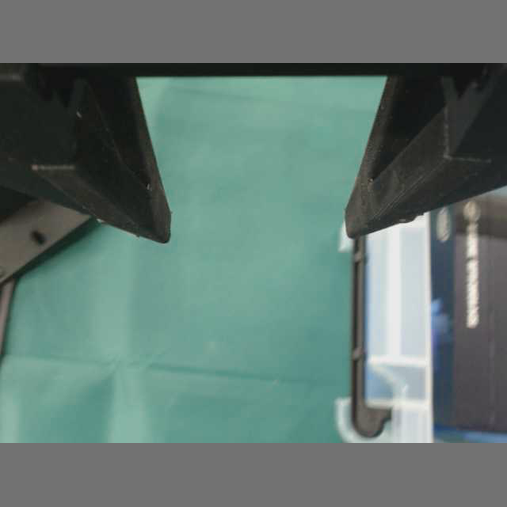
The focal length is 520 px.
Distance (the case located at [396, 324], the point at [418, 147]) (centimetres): 15.7
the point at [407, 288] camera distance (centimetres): 25.2
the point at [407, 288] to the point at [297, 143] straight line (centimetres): 22.2
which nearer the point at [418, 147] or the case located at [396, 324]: point at [418, 147]
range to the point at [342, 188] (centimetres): 43.4
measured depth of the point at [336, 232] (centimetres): 42.6
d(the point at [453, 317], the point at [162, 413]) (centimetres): 22.5
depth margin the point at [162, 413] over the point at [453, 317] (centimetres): 9.8
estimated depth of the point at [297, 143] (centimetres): 44.1
